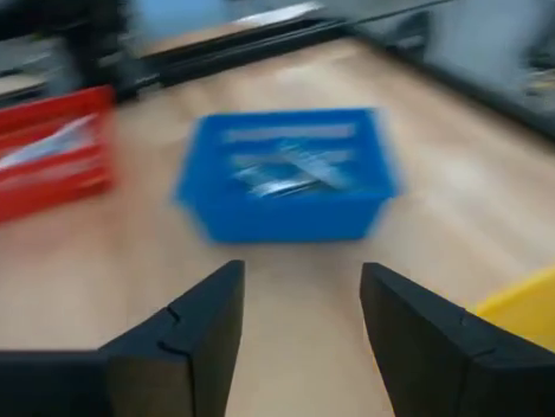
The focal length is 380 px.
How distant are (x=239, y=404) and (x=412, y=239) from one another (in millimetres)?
171

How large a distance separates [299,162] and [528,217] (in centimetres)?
19.1

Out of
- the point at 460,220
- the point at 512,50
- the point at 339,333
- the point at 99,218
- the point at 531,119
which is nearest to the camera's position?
the point at 339,333

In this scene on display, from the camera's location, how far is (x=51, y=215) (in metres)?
0.34

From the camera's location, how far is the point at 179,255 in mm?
300

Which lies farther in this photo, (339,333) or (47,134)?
(47,134)

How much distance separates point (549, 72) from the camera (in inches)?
79.21

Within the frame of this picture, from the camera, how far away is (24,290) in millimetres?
286

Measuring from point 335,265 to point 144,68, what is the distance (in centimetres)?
37.8

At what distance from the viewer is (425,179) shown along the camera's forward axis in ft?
1.13

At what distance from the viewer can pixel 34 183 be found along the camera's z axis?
1.057 feet

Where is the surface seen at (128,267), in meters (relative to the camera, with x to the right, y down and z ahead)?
(-0.115, 0.045, 0.295)

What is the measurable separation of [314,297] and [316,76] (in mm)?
334

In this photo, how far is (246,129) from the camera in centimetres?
33.9

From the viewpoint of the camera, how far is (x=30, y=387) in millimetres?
34

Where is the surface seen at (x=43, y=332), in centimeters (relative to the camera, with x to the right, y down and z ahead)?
(-16.0, 8.4, 25.9)

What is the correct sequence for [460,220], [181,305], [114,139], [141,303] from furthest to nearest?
1. [114,139]
2. [460,220]
3. [141,303]
4. [181,305]

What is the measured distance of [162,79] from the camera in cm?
49.9

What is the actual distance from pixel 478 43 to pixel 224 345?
2.81 meters

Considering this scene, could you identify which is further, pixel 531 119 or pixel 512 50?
pixel 512 50

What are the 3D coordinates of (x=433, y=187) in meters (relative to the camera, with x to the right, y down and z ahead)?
(0.137, -0.018, 0.335)

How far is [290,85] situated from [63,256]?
0.33 meters

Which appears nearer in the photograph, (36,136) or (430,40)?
(36,136)
